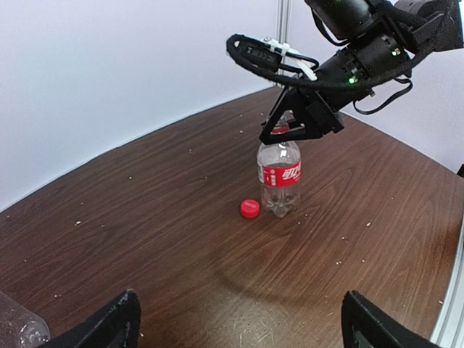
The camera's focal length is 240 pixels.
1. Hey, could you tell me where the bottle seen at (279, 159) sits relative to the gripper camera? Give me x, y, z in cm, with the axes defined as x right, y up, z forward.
(5.5, 2.9, 32.5)
